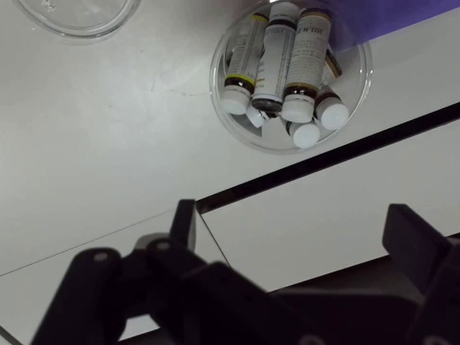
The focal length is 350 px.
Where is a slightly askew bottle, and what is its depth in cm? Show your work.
Position in the image: (240, 80)
Edges: (230, 60), (257, 66)
Size in the image = sqrt((257 - 230)^2 + (66 - 60)^2) = 28 px
Physical size ≈ 2.1 cm
Depth = focal length * physical size / size in the image = 350 * 2.1 / 28 = 26.2 cm
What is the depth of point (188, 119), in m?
0.352
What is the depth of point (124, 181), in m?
0.386
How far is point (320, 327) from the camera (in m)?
0.076
